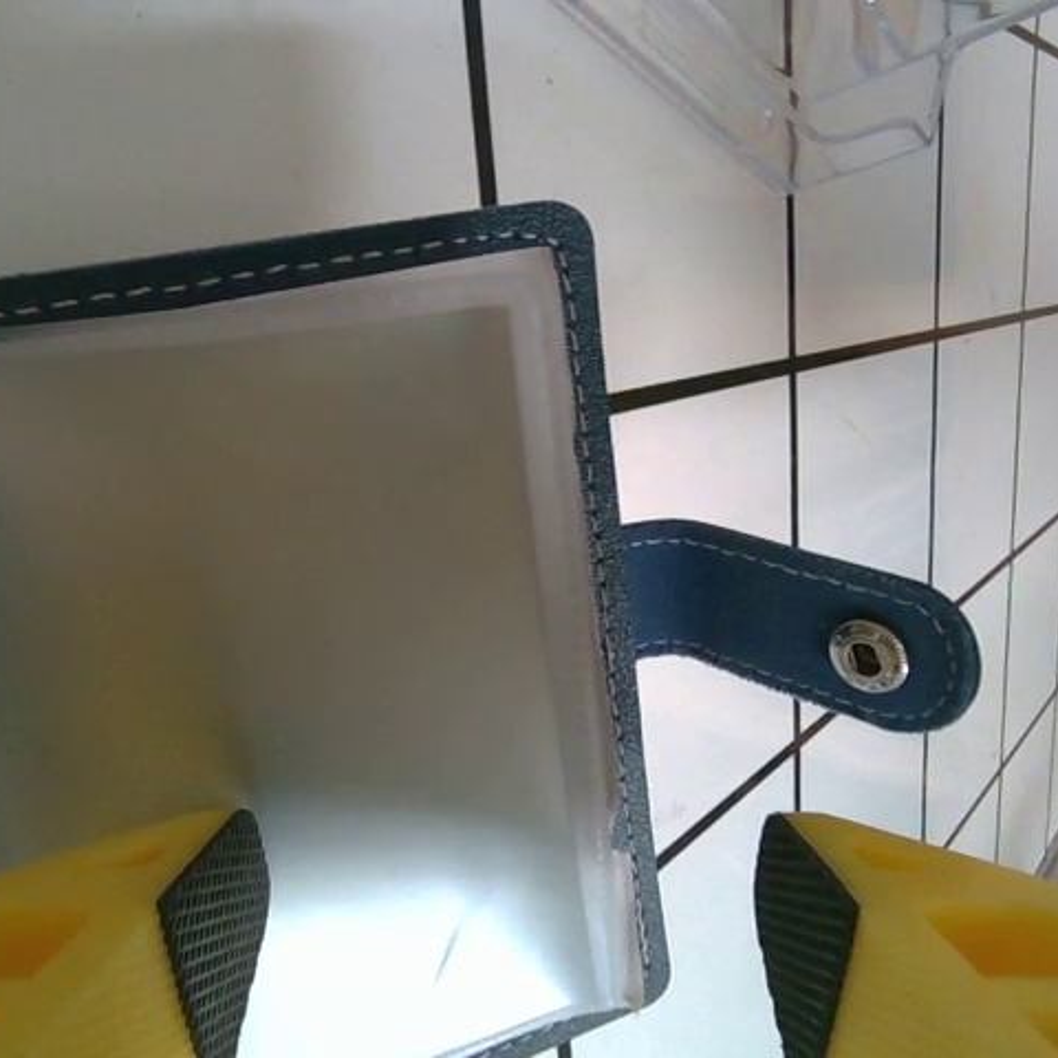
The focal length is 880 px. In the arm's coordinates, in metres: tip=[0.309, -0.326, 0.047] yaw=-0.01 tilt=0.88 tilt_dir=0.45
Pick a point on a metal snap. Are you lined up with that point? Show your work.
Metal snap: pixel (869, 655)
Spot straight below the gripper: (476, 837)
Gap right in the picture ≈ 0.038 m
Gap up in the picture ≈ 0.018 m
Picture right, in the arm's axes = (cos(yaw), sin(yaw)) = (cos(-0.01), sin(-0.01)) = (1.000, -0.010)
Picture up, in the arm's axes = (-sin(yaw), cos(yaw)) = (0.010, 1.000)
Move = gap right × picture right + gap up × picture up = 0.038 × (1.000, -0.010) + 0.018 × (0.010, 1.000) = (0.038, 0.018) m
Target = tip + move = (0.309, -0.326) + (0.038, 0.018) = (0.347, -0.308) m
Distance to move = √(0.038² + 0.018²) = 0.042 m
Lined up (within 0.02 m)? 0.042 ≥ 0.02, so no
